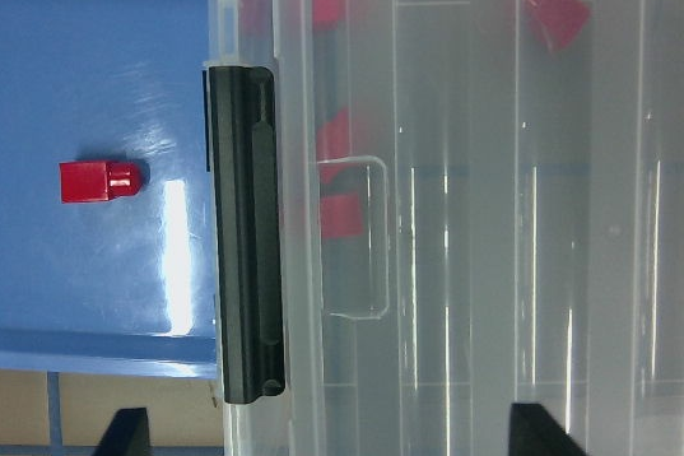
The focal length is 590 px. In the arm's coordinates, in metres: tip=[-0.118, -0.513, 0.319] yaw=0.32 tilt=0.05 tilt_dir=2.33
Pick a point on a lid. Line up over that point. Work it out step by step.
Lid: pixel (65, 47)
Spot straight below the gripper: (307, 251)
Gap right in the picture: about -0.190 m
Gap up in the picture: about 0.165 m
Picture right, in the arm's axes = (cos(yaw), sin(yaw)) = (cos(0.32), sin(0.32)) = (0.949, 0.315)
Picture up, in the arm's axes = (-sin(yaw), cos(yaw)) = (-0.315, 0.949)
Move = gap right * picture right + gap up * picture up = -0.190 * (0.949, 0.315) + 0.165 * (-0.315, 0.949) = (-0.232, 0.097) m
New position = tip + move = (-0.118, -0.513) + (-0.232, 0.097) = (-0.350, -0.416) m
Length of the move = sqrt((-0.232)^2 + 0.097^2) = 0.251 m
Lined up before moving (within 0.02 m)? 0.251 >= 0.02, so no
